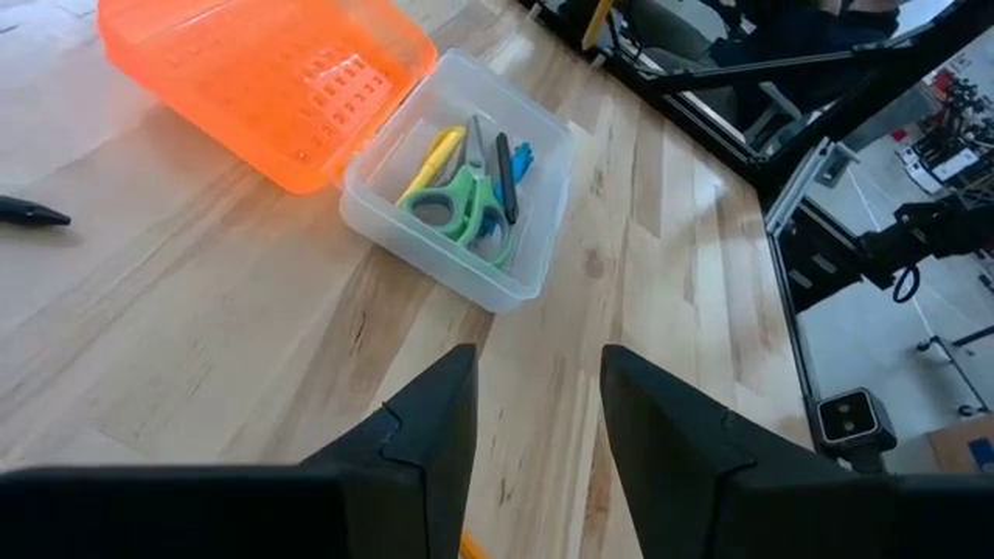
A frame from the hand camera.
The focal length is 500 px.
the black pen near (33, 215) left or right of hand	left
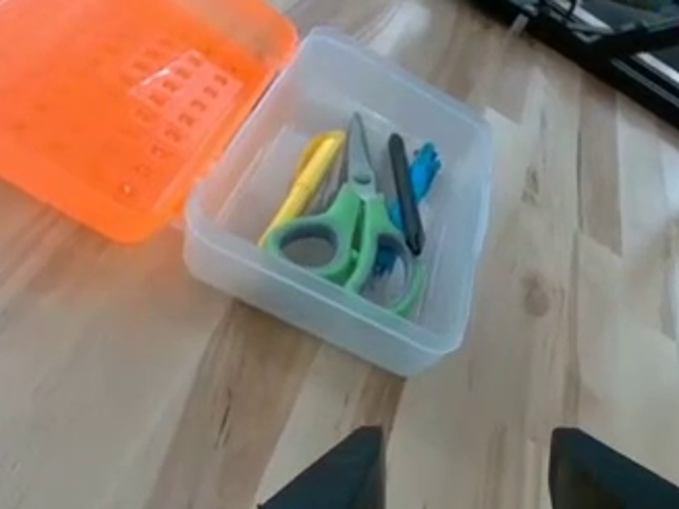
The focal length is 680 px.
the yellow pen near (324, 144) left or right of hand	left
